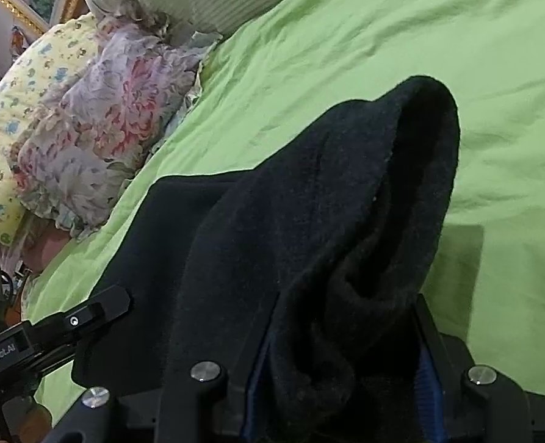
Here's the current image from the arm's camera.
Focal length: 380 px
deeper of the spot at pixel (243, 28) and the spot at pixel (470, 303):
the spot at pixel (243, 28)
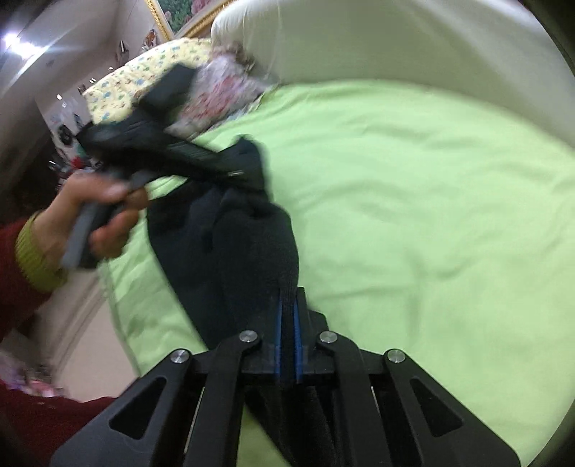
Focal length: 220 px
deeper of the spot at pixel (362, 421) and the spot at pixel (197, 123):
the spot at pixel (197, 123)
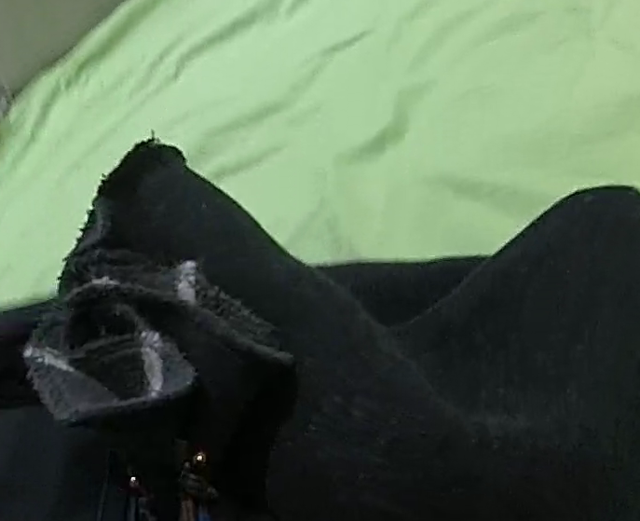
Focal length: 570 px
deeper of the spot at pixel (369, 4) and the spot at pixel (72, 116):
the spot at pixel (72, 116)
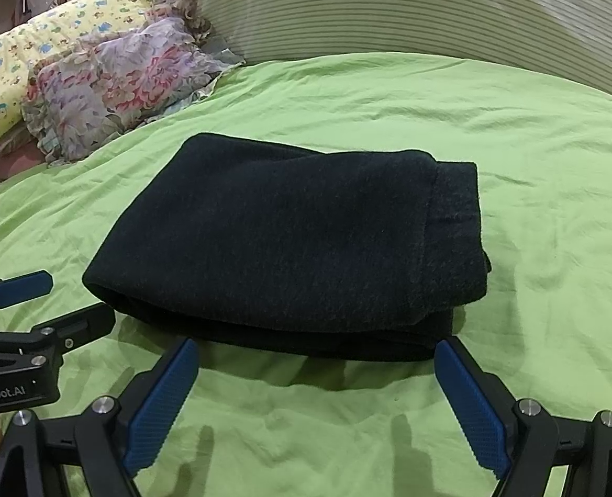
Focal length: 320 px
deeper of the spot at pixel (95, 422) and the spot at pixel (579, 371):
the spot at pixel (579, 371)
